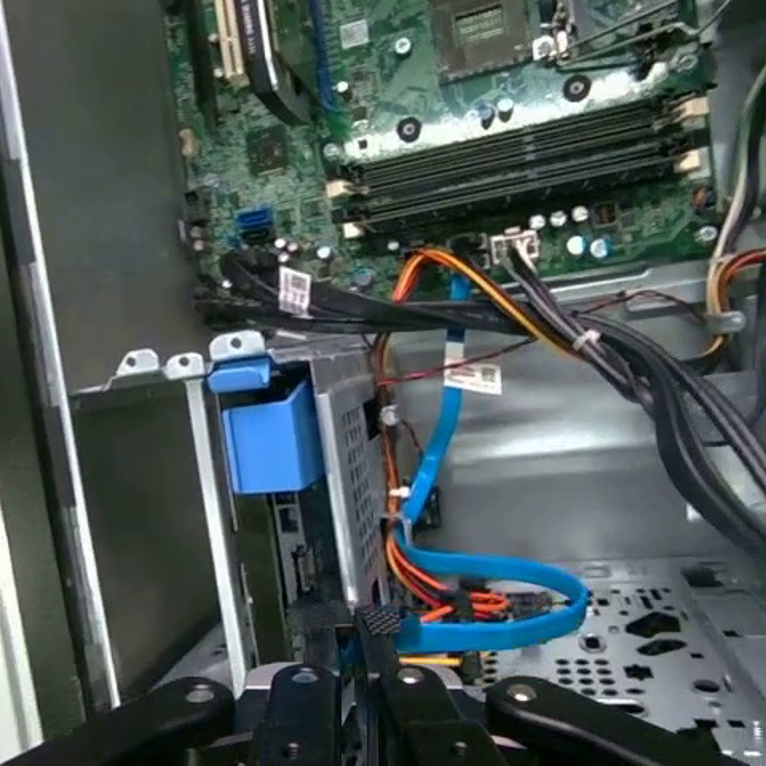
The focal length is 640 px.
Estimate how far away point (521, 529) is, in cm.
32.5
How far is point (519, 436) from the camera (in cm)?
32.0
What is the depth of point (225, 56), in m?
0.314
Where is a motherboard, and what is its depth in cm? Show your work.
Pixel: (358, 131)
Opposite edges: (181, 147), (709, 147)
Apparent size = 709 - 181 = 528 px
Actual size ≈ 24.6 cm
Distance = focal length * actual size / apparent size = 640 * 24.6 / 528 = 29.8 cm
